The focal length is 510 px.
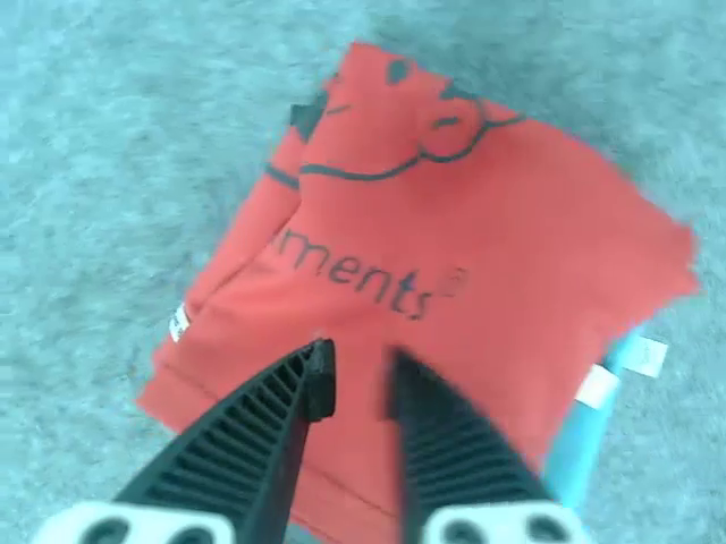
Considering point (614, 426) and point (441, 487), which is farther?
point (614, 426)

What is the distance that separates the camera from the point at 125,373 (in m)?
0.251

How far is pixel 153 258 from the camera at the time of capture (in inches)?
9.86

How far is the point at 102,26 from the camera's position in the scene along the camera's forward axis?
0.247 meters

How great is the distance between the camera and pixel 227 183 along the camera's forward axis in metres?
0.251

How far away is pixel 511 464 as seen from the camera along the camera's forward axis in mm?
90

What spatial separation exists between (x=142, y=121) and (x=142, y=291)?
0.083 m

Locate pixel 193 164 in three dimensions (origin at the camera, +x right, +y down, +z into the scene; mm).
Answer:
(-88, -53, 250)

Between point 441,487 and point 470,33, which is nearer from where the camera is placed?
point 441,487

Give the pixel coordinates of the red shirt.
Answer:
(454, 249)

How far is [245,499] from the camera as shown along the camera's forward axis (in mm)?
81

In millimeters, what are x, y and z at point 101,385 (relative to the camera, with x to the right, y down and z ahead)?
(-133, 55, 251)

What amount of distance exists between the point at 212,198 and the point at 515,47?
6.64 inches

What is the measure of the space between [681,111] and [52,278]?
32.3 cm

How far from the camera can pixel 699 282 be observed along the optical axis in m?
0.263

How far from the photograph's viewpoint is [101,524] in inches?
2.73

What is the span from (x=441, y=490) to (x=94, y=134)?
0.796ft
